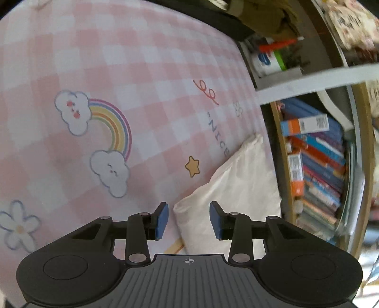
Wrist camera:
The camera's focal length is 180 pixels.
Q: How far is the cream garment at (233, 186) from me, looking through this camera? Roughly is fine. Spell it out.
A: twenty-eight centimetres
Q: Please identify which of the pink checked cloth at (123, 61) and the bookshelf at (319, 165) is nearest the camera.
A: the pink checked cloth
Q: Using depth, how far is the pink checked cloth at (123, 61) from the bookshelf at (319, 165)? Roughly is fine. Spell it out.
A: fifty-nine centimetres
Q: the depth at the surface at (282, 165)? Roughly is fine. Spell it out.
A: fifty-two centimetres
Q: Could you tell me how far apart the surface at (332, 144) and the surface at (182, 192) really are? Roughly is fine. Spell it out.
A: fifty-one centimetres
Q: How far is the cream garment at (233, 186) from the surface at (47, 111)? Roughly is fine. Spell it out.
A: twenty-six centimetres
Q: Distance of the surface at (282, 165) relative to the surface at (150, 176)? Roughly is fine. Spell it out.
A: forty-nine centimetres
